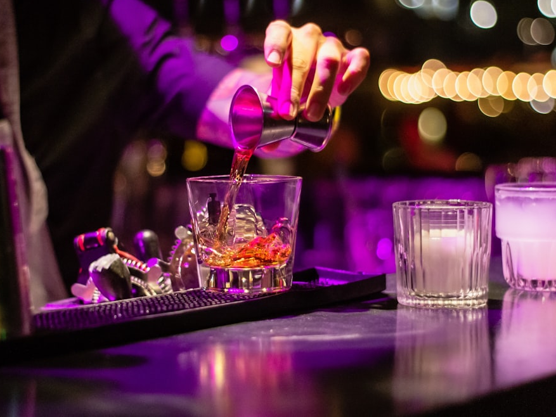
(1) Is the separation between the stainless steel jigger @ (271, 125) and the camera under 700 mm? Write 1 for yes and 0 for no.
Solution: 0
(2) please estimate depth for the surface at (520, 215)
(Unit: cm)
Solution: Looks like 106 cm.
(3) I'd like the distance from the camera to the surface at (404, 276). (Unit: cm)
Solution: 100 cm.
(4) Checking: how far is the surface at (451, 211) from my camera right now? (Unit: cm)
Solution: Close to 98 cm.
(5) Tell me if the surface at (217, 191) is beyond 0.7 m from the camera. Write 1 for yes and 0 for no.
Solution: 1
